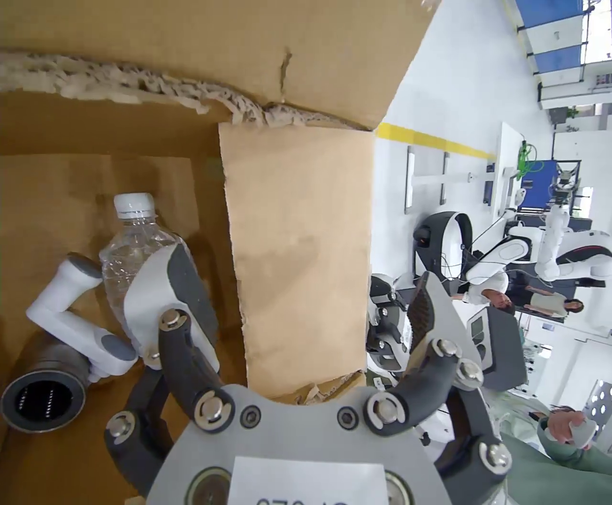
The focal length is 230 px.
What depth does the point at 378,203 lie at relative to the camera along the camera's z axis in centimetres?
154.8

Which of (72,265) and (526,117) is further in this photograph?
(526,117)

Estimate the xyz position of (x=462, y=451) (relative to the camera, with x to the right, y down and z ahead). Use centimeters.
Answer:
(4.9, 5.7, 6.2)

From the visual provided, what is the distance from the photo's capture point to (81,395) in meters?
0.163

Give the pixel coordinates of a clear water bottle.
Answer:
(127, 239)

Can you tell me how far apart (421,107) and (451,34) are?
938 millimetres

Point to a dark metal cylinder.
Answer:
(43, 391)

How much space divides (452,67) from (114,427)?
291.0 centimetres

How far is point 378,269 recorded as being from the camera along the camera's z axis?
1.651 m

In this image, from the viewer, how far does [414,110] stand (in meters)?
1.638

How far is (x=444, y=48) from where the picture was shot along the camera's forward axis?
5.842ft

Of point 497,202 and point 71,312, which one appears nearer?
point 71,312

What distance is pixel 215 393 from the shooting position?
6.3cm

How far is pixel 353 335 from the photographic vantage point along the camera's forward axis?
0.723ft

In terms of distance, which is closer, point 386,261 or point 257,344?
point 257,344

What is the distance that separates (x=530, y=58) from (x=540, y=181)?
8.424 feet

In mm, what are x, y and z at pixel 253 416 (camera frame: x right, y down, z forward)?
(-12, 43, 60)

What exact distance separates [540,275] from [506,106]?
3103mm

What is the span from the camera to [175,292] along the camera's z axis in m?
0.085
